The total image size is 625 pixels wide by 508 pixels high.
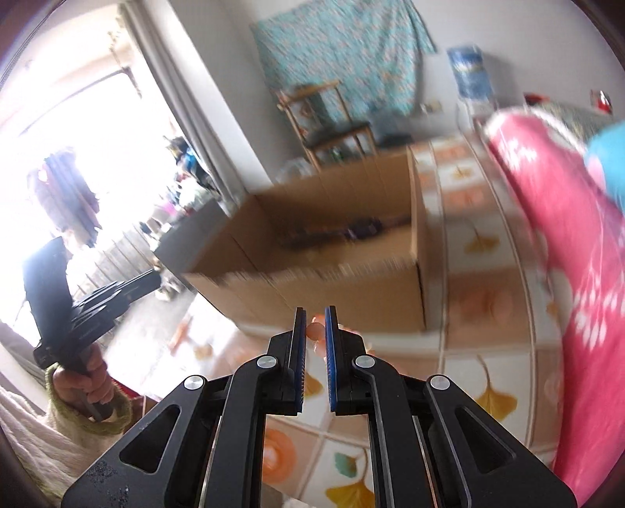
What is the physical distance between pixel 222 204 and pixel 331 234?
1.690m

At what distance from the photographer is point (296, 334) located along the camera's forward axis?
99 mm

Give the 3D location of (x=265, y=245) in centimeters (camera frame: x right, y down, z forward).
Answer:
(-9.8, -2.0, 42.9)

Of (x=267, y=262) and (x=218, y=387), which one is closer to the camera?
(x=218, y=387)

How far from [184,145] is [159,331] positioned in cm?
155.9

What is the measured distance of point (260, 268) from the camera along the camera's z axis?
41.3 cm

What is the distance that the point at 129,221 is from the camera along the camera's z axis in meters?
1.846

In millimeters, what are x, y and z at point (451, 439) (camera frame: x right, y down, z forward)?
(34, 46, 41)

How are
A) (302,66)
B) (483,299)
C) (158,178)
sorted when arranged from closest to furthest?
(483,299), (302,66), (158,178)

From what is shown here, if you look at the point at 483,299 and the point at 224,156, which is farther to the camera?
the point at 224,156

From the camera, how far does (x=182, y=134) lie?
1410 millimetres

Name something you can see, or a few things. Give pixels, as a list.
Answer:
- bead bracelet [314, 331]

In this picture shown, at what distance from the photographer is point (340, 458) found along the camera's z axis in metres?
0.166

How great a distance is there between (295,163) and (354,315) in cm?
171.1

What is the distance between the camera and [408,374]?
0.206 metres

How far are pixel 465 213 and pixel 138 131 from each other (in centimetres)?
287.0

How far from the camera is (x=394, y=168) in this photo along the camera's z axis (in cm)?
31.9

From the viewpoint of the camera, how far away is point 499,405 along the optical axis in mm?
134
